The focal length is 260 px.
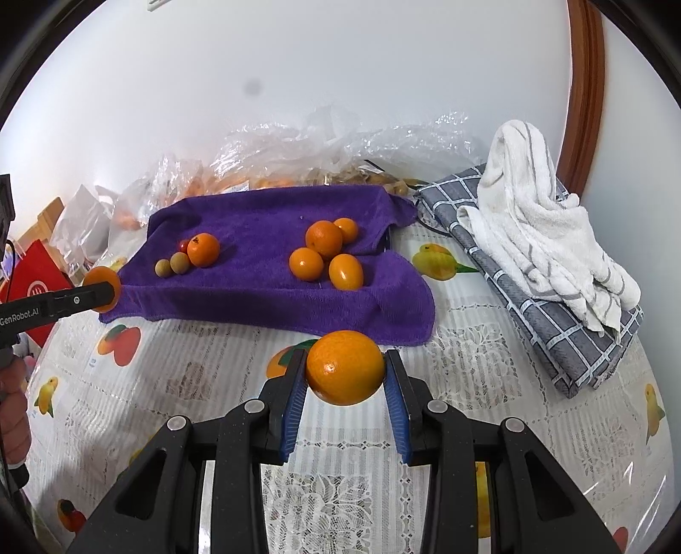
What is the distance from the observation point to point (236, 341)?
219 millimetres

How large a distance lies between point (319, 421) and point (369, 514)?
0.251 ft

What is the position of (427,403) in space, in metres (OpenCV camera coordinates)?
(0.028, 0.039, 0.080)

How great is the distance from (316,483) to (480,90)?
22.32 inches

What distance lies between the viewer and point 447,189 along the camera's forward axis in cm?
31.9

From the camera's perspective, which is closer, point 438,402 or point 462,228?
point 438,402

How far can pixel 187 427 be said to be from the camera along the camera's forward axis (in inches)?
2.48

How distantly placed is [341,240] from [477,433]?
0.228 metres

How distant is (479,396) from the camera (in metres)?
0.171

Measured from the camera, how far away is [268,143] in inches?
14.34

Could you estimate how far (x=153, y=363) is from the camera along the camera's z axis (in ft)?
0.655

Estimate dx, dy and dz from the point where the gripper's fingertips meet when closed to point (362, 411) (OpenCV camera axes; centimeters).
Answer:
(1.0, 5.0, 4.4)

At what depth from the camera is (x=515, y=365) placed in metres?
0.183

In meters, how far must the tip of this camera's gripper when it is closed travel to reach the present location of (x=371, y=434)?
0.072

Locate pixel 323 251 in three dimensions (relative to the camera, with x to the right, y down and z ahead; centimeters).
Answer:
(-2.3, -3.9, 26.5)

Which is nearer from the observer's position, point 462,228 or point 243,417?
point 243,417

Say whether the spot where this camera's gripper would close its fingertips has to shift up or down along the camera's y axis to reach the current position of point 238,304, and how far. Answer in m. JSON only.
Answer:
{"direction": "up", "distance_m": 0.023}

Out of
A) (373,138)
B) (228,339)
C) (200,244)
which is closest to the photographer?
(228,339)

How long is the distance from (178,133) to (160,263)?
0.334m

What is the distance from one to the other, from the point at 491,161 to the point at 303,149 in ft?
0.940

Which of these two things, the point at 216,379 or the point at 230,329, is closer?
the point at 216,379

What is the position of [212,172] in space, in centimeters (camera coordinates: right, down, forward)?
(-22.9, -20.0, 37.3)

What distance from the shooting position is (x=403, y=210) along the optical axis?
34.1 centimetres

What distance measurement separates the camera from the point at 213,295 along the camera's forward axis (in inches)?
8.43

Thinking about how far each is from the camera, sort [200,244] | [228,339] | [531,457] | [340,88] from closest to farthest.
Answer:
[531,457] → [228,339] → [200,244] → [340,88]

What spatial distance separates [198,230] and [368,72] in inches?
14.81

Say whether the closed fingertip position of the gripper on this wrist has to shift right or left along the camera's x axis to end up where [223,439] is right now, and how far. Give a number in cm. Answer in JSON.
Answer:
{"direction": "left", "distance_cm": 3.6}
